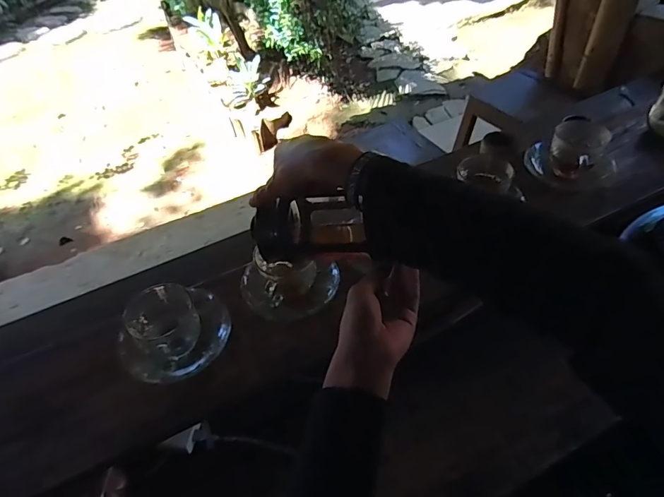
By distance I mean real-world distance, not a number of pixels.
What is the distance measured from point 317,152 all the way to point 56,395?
49.0 cm

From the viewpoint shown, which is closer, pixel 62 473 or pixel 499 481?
pixel 62 473

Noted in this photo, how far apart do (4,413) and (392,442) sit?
1.631ft

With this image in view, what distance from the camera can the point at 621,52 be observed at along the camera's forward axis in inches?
53.89

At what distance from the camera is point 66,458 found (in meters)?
0.51

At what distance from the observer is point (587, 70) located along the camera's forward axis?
152.3cm

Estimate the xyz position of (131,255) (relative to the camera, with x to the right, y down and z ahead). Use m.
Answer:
(-1.037, 0.035, 2.206)

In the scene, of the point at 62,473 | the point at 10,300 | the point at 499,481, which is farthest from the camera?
the point at 10,300

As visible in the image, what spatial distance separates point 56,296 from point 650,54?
8.236 feet

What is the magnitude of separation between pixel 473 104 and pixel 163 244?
5.379 ft

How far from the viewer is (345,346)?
40.7 cm

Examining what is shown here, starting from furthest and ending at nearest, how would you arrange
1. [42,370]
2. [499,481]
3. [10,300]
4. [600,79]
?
[10,300] → [600,79] → [42,370] → [499,481]

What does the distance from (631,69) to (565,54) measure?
0.28 metres

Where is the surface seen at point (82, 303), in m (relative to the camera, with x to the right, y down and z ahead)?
(-0.471, 0.105, 0.806)

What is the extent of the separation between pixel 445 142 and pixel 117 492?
8.613 ft

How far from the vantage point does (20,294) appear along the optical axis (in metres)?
2.02

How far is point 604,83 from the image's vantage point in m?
1.45

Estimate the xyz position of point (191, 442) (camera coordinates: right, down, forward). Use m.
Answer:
(-0.202, 0.278, 0.611)

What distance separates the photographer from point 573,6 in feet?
4.81

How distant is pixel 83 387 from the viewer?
0.60m

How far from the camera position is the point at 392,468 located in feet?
1.91

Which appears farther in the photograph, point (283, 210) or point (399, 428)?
point (399, 428)

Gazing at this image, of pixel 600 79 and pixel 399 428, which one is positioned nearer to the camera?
pixel 399 428
